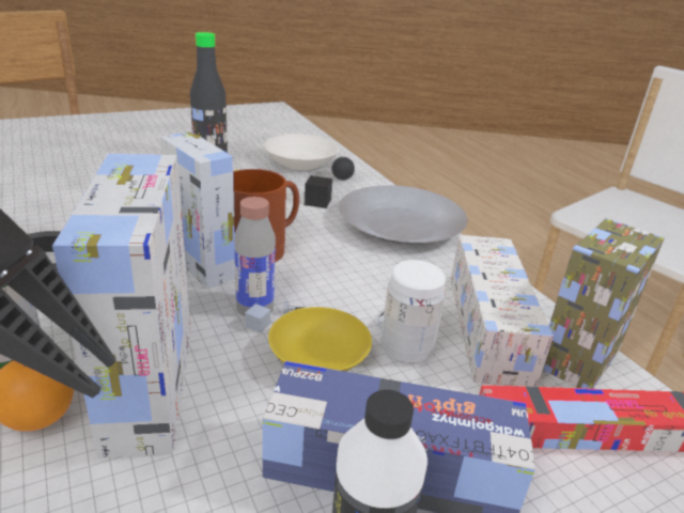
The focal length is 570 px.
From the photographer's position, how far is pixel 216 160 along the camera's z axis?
0.63m

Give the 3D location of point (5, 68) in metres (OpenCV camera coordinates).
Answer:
(-1.036, -0.578, 1.759)

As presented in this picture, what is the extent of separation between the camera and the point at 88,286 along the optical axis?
395 millimetres

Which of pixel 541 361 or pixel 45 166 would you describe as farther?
pixel 45 166

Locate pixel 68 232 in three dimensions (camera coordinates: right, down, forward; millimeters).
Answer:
(-187, -16, 391)

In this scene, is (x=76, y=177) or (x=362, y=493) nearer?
(x=362, y=493)

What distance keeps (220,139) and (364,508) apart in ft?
2.48

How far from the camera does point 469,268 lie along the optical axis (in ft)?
2.16

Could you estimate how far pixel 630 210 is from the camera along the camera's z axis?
68.53 inches

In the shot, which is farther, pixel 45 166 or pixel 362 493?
pixel 45 166

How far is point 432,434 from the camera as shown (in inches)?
17.16

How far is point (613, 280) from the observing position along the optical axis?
0.53 meters

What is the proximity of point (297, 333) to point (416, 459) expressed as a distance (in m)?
0.29

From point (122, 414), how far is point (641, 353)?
6.070ft

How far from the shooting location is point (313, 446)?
1.457 feet

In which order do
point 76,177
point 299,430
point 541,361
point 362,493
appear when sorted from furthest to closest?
1. point 76,177
2. point 541,361
3. point 299,430
4. point 362,493

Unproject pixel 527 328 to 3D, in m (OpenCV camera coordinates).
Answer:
(0.183, 0.071, 0.565)

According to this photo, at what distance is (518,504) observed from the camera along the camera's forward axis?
0.44 m

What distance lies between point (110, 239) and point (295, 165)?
0.66 meters

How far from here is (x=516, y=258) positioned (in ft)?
2.25

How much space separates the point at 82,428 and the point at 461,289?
431 millimetres

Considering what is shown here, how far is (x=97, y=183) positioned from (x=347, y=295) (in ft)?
1.13

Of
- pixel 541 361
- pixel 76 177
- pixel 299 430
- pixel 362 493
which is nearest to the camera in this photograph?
pixel 362 493
